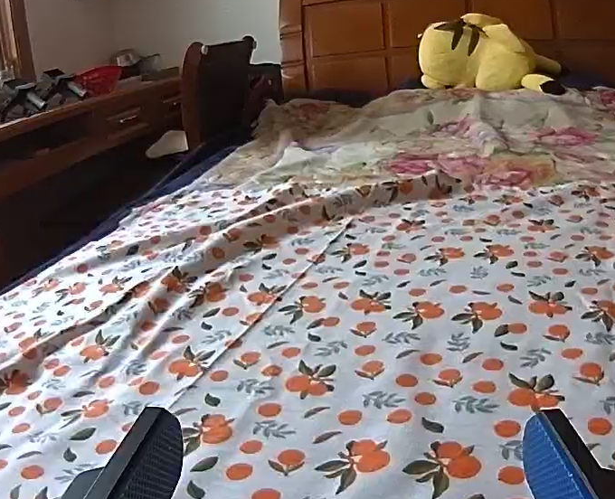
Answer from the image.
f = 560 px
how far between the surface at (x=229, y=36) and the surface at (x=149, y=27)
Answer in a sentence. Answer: The 3D distance between the surface at (x=229, y=36) and the surface at (x=149, y=27) comes to 1.4 feet.
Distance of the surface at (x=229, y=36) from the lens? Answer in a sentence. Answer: Along the camera's viewing axis, the surface at (x=229, y=36) is 7.4 feet out.
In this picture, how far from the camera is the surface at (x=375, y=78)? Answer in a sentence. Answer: Relative to the camera, the surface at (x=375, y=78) sits at a depth of 6.5 feet.
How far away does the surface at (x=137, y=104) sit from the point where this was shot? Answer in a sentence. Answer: The surface at (x=137, y=104) lies at roughly 6.6 feet from the camera.
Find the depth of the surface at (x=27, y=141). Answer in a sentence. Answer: In camera coordinates, the surface at (x=27, y=141) has a depth of 5.2 feet.
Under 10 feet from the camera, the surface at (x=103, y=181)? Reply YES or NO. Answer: YES
